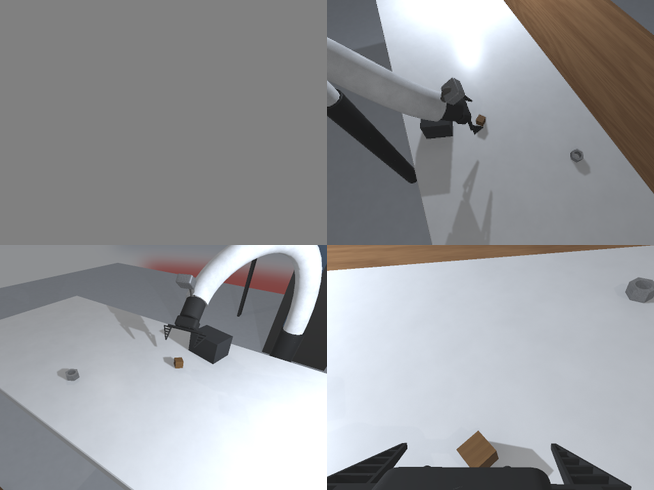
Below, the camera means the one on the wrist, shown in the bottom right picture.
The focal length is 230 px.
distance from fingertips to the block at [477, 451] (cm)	4.9
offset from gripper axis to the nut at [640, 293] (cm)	right by 20.3, up by 12.2
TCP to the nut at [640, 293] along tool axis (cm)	18.9
